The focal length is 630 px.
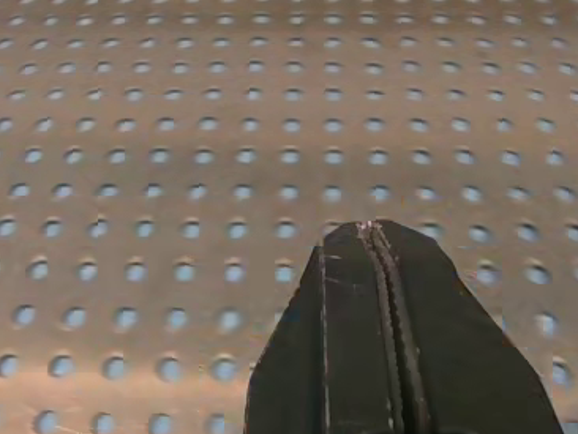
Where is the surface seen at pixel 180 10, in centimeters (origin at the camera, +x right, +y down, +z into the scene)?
(-5.1, -9.8, 29.0)

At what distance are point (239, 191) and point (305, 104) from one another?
0.050 metres

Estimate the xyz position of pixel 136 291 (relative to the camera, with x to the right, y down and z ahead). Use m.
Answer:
(-0.050, 0.024, 0.206)

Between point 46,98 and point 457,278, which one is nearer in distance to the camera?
point 457,278

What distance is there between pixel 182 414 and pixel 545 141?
166 mm

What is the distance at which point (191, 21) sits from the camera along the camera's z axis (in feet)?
0.944

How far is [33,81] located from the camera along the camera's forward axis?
0.265m

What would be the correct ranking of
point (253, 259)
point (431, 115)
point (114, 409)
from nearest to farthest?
point (114, 409), point (253, 259), point (431, 115)

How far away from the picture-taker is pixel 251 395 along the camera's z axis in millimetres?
67

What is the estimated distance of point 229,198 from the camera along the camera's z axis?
0.745 ft

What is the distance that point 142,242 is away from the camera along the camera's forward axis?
0.711 feet

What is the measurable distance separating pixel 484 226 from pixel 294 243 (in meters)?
0.066

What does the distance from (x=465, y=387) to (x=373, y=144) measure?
7.22 inches

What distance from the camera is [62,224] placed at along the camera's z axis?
0.222 metres

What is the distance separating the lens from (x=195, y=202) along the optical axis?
22.6 centimetres

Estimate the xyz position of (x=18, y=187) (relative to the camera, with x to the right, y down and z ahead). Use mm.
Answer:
(-102, -11, 233)

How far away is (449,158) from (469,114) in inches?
1.02

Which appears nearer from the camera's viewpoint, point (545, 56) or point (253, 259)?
point (253, 259)

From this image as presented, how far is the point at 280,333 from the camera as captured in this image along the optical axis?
2.94 inches

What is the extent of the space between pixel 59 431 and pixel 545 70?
9.05 inches

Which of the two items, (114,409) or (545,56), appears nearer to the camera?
(114,409)

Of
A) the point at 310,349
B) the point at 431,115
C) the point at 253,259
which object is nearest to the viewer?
the point at 310,349

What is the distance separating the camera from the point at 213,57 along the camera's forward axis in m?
0.271
